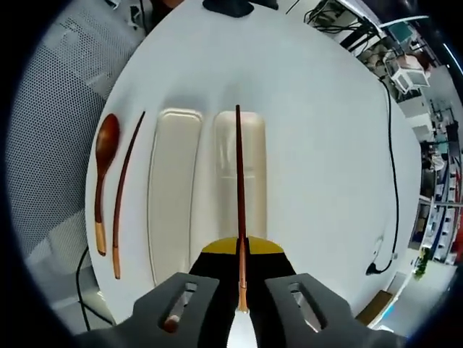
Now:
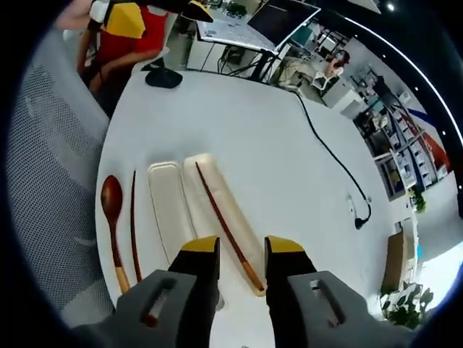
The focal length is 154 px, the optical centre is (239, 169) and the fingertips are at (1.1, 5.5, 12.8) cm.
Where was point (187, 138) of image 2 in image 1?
[234, 85]
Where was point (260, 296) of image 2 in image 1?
[243, 310]
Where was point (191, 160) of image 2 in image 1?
[230, 117]
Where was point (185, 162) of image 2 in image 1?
[219, 117]
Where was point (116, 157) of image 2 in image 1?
[129, 90]
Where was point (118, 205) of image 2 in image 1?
[111, 152]
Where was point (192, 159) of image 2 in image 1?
[233, 117]
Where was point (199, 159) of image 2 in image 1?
[244, 119]
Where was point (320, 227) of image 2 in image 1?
[337, 261]
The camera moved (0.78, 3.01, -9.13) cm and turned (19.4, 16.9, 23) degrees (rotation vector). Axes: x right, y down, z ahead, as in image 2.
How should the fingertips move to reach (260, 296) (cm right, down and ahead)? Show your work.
Match in image 1: (243, 310)
Lens distortion: too large to triangulate
Depth ≈ 16.7 cm
Right of the camera ≈ 3.0 cm
Down from the camera ≈ 18.6 cm
From the fingertips = (right, down, depth) − fingertips = (3.0, 18.6, 16.7) − (1.1, 5.5, 12.8) = (1.9, 13.1, 3.9) cm
If I closed now, would that point be between the fingertips? no
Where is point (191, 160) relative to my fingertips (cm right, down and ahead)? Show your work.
Match in image 1: (230, 117)
Lens distortion: small
With the camera's turn undone = (230, 117) rotated by (-19.4, -16.9, -23) degrees = (174, 185)
Shift in y = 185 − 160 = 25 px
Pixels from centre = 185 − 169 = 16 px
Depth = (focal length × move down − pixels from centre × move ahead) / shift = (154 × 3.01 − 16 × (-9.13)) / 25 = (463.54 − (-146.08)) / 25 = 609.62 / 25 = 24.4 cm
Right of the camera ≈ -7.9 cm
Down from the camera ≈ -1.5 cm
From the fingertips = (right, down, depth) − fingertips = (-7.9, -1.5, 24.4) − (1.1, 5.5, 12.8) = (-9.0, -7.0, 11.6) cm
If I closed now, would that point be between the fingertips? no
